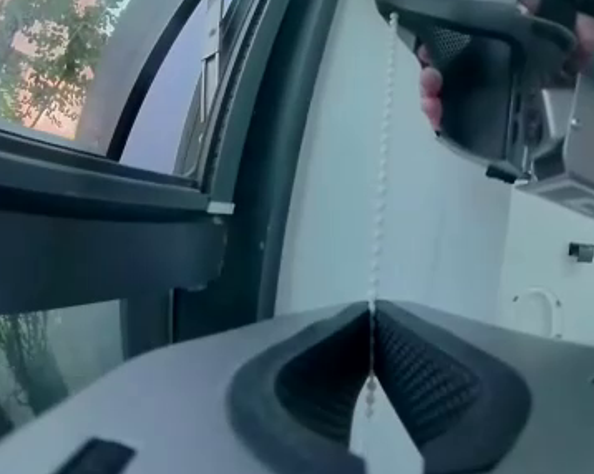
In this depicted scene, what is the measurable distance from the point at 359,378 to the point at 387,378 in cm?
1.3

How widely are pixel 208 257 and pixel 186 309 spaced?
10.0 centimetres

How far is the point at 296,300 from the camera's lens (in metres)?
0.292

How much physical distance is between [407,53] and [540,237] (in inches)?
71.13

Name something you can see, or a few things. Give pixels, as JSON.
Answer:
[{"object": "chain", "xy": [382, 173]}]

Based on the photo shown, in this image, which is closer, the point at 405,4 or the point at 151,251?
the point at 405,4

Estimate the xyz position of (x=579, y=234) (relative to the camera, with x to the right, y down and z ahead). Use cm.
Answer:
(190.7, 10.5, 105.2)

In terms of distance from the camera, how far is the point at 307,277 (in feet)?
0.930

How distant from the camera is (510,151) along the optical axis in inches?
4.03

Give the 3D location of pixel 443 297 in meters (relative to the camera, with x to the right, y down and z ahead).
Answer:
(0.142, 0.067, 0.224)

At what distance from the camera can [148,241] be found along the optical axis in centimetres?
20.7

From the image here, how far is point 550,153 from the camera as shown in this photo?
70 millimetres

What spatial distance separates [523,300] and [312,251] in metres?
1.662

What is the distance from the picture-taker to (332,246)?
268 millimetres

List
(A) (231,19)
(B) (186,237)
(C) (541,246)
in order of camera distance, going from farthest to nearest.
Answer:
1. (C) (541,246)
2. (A) (231,19)
3. (B) (186,237)

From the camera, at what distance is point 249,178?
26.7 cm

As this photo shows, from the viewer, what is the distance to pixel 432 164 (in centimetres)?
21.0

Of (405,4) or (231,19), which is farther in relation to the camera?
(231,19)
